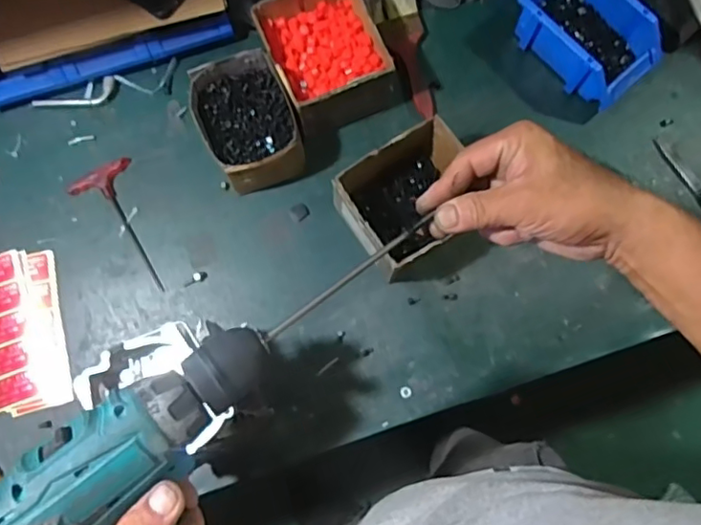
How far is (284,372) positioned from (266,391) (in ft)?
0.10

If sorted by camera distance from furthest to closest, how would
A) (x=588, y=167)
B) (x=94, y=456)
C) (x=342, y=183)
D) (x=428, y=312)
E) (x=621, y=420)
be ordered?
(x=621, y=420), (x=428, y=312), (x=342, y=183), (x=588, y=167), (x=94, y=456)

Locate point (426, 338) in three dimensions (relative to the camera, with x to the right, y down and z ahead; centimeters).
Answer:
(9.5, 9.5, 72.4)

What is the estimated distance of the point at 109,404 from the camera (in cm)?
31.9

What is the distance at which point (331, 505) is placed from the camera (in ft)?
4.51

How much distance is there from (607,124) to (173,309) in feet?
2.06

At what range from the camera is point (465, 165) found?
395 mm

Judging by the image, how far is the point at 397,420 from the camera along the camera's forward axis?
0.71 m

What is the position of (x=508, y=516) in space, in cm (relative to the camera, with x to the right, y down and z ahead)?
(8.4, 13.5, 30.7)

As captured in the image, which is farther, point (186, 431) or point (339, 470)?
point (339, 470)

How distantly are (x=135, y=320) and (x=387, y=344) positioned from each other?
321 mm

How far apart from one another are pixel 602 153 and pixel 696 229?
464mm

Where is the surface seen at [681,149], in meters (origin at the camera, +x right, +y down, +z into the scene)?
(0.454, -0.155, 0.780)

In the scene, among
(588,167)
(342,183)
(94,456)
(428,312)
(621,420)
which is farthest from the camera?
(621,420)

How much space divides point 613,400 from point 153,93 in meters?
1.18

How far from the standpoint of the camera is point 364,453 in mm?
1425

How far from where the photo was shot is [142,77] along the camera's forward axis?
800 mm

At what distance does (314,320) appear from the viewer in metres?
0.73

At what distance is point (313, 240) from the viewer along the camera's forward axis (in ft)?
2.48

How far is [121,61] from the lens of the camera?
77.5cm

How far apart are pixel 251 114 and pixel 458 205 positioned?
0.42m

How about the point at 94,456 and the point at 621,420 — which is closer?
the point at 94,456

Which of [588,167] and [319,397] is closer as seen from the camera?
[588,167]
